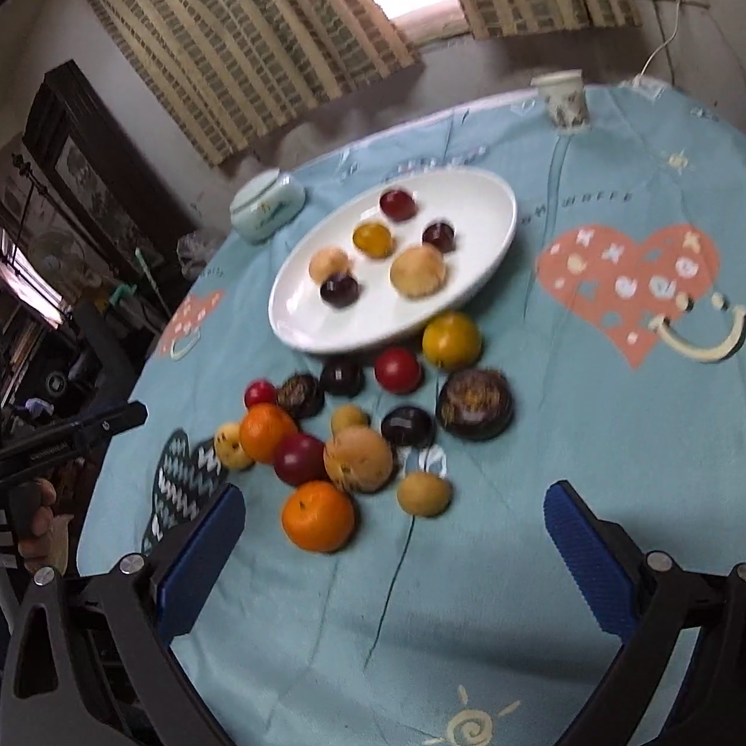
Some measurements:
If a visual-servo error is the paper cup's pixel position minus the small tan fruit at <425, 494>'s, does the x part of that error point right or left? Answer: right
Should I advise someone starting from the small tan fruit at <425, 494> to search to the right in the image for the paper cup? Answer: yes
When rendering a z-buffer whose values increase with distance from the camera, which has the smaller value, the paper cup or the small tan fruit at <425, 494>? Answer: the small tan fruit
